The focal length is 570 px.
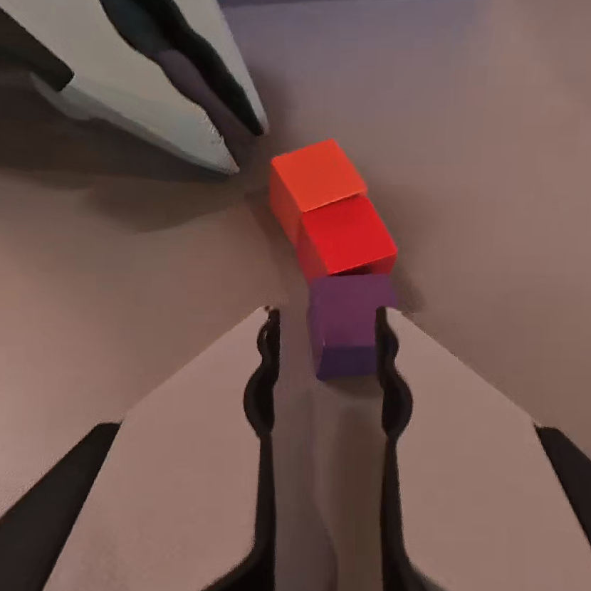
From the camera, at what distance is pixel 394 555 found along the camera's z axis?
7.0 cm

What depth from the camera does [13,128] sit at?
240 millimetres

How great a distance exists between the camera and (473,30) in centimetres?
28.8

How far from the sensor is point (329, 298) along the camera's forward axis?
17.9cm

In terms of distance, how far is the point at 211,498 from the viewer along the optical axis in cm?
7.9

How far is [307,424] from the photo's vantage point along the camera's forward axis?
18.3 centimetres

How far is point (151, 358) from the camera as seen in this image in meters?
0.19

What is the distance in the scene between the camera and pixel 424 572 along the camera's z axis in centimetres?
6.6

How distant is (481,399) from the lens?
0.318 feet
